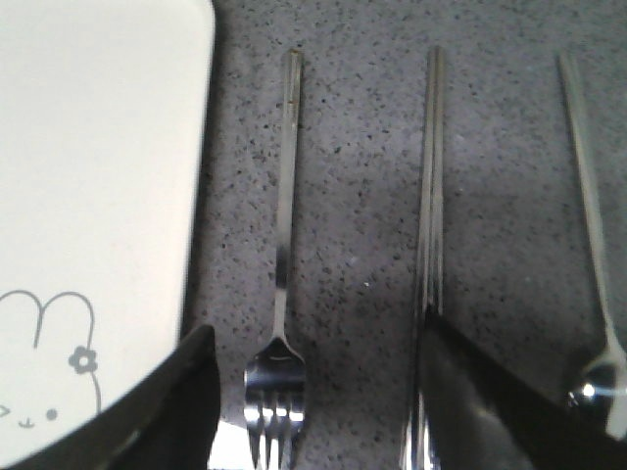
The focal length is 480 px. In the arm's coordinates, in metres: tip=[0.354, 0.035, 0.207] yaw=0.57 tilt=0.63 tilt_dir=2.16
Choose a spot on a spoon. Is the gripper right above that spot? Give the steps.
Spoon: pixel (598, 397)
Where the gripper would land: (325, 356)
Error right in the image ≈ 0.111 m
Error up in the image ≈ -0.018 m
Image right, in the arm's axes = (cos(yaw), sin(yaw)) = (cos(0.57), sin(0.57)) = (0.842, 0.540)
Image up, in the arm's axes = (-sin(yaw), cos(yaw)) = (-0.540, 0.842)
Move = error right * image right + error up * image up = 0.111 * (0.842, 0.540) + (-0.018) * (-0.540, 0.842) = (0.103, 0.045) m
New position = tip + move = (0.354, 0.035) + (0.103, 0.045) = (0.457, 0.080) m
Distance to move = sqrt(0.103^2 + 0.045^2) = 0.112 m
Lined up (within 0.02 m)? 0.112 >= 0.02, so no
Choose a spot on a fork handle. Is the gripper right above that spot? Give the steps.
Fork handle: pixel (295, 58)
Where the gripper would land: (325, 356)
Error right in the image ≈ -0.010 m
Error up in the image ≈ 0.140 m
Image right, in the arm's axes = (cos(yaw), sin(yaw)) = (cos(0.57), sin(0.57)) = (0.842, 0.540)
Image up, in the arm's axes = (-sin(yaw), cos(yaw)) = (-0.540, 0.842)
Move = error right * image right + error up * image up = -0.010 * (0.842, 0.540) + 0.140 * (-0.540, 0.842) = (-0.084, 0.112) m
New position = tip + move = (0.354, 0.035) + (-0.084, 0.112) = (0.270, 0.147) m
Distance to move = sqrt((-0.084)^2 + 0.112^2) = 0.140 m
Lined up (within 0.02 m)? 0.140 >= 0.02, so no
